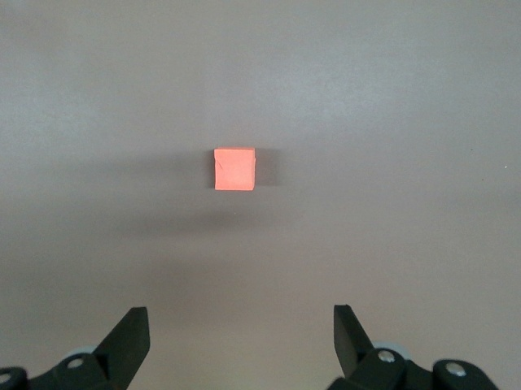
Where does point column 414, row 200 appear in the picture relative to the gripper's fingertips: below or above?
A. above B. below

A

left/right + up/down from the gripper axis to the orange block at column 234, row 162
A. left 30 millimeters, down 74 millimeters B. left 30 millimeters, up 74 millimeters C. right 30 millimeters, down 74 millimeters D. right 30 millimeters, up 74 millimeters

B

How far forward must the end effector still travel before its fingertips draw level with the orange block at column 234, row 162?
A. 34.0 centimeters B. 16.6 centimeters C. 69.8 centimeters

A

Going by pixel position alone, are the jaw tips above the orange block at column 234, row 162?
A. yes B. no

B

